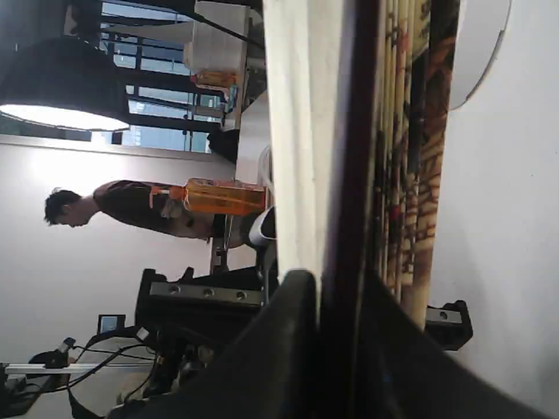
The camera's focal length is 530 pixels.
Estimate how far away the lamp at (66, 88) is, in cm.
338.0
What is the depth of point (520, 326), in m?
0.315
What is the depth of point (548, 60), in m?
0.308
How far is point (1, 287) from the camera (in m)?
3.173
